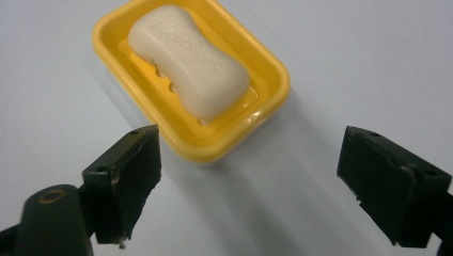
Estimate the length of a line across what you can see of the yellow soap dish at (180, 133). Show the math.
Actual span ≈ 9.2 cm
Opposite edges: (139, 105), (240, 25)
Apparent span = √((240 − 139)² + (105 − 25)²) = 129 px
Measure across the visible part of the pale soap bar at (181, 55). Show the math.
Actual span ≈ 8.6 cm
Opposite edges: (143, 17), (231, 104)
Apparent span = √((231 − 143)² + (104 − 17)²) = 124 px
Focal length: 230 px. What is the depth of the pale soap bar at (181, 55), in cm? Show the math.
Depth = focal length × actual span / apparent span = 230 × 8.6 / 124 = 16.0 cm
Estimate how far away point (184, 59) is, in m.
0.15
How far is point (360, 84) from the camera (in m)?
0.20
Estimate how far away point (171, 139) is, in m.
0.14
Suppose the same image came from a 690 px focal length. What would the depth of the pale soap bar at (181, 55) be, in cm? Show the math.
Depth = focal length × actual span / apparent span = 690 × 8.6 / 124 = 47.9 cm
